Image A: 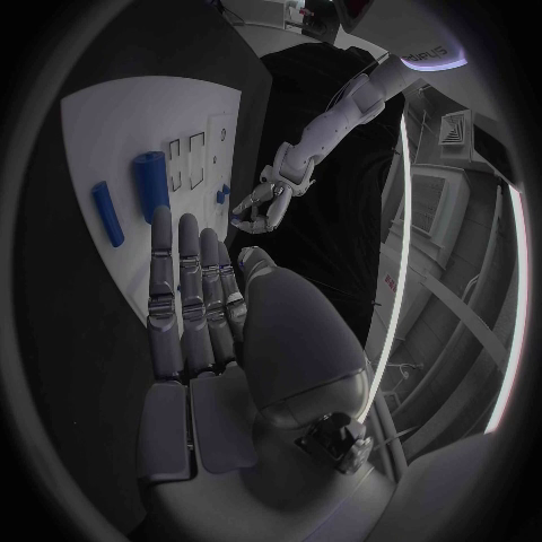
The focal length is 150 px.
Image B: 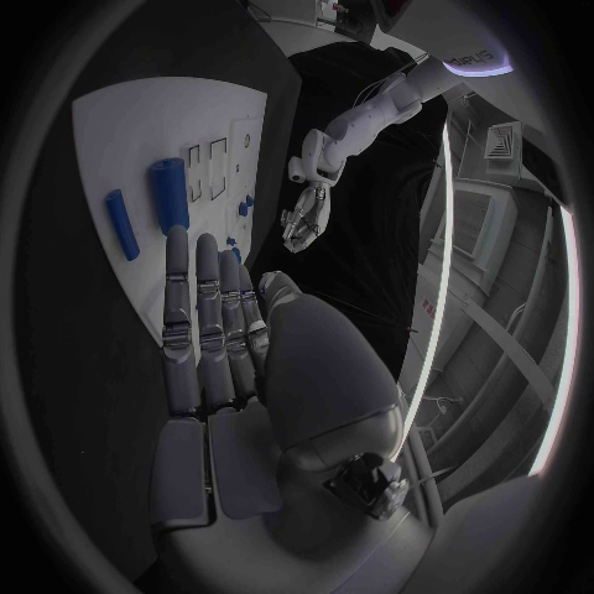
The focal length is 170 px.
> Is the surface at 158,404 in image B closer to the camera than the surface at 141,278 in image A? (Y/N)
N
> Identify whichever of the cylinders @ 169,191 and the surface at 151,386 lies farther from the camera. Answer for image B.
surface at 151,386
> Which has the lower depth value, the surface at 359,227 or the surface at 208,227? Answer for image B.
surface at 208,227
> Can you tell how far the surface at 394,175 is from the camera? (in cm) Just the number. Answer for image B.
93.5
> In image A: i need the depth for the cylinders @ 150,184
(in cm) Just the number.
11.8
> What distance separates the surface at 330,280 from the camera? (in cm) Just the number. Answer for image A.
98.1
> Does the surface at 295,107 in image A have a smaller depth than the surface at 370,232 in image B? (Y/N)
Y
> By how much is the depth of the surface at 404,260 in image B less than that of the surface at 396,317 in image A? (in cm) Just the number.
43.4
